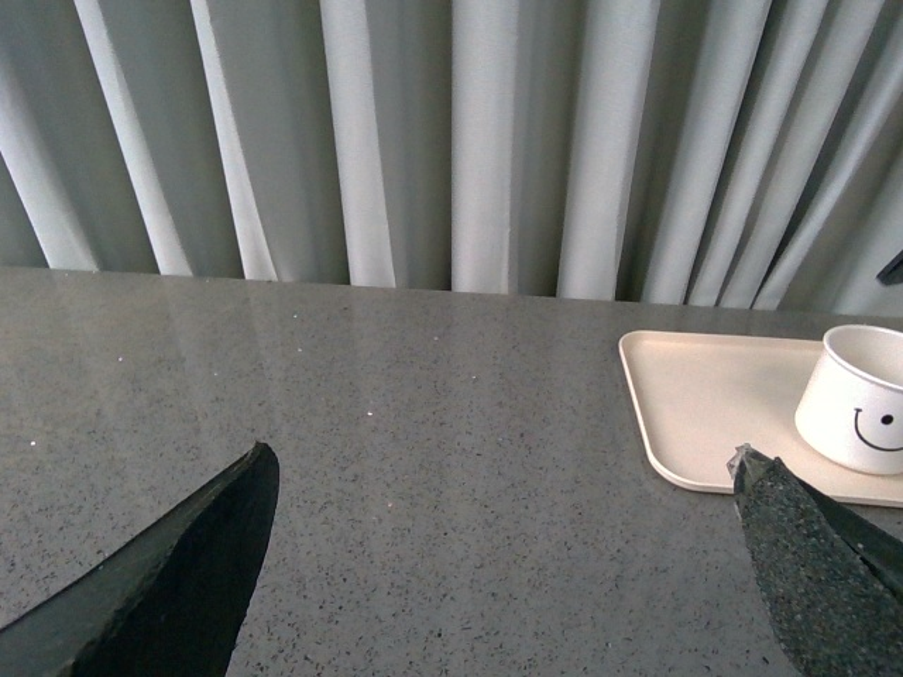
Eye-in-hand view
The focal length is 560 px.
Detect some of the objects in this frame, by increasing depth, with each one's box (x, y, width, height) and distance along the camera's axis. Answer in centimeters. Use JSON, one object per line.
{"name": "white smiley face mug", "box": [796, 324, 107, 151], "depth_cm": 40.0}
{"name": "beige tray", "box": [619, 331, 284, 175], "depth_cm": 51.9}
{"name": "gray curtain", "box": [0, 0, 903, 316], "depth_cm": 57.6}

